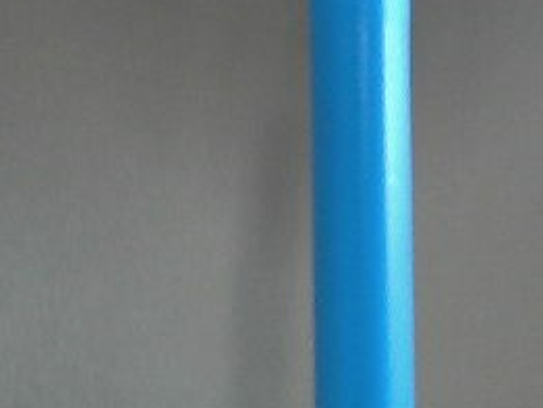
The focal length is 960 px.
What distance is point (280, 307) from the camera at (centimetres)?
27.0 centimetres
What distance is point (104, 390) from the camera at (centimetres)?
26.4 centimetres
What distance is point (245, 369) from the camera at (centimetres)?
27.2 centimetres
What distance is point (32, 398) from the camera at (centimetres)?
26.0 centimetres
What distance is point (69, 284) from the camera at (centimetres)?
25.6 centimetres
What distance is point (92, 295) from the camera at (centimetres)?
25.8 centimetres
